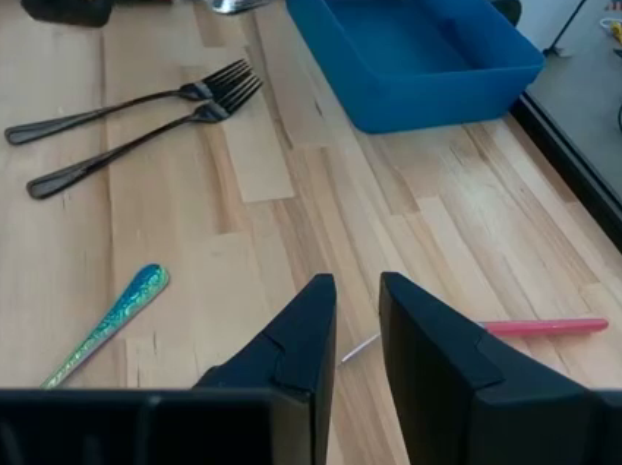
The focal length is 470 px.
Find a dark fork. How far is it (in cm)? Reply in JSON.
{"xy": [218, 110], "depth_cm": 41.2}
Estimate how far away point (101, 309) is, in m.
0.286
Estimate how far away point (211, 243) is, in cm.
32.9
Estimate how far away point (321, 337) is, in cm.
7.3
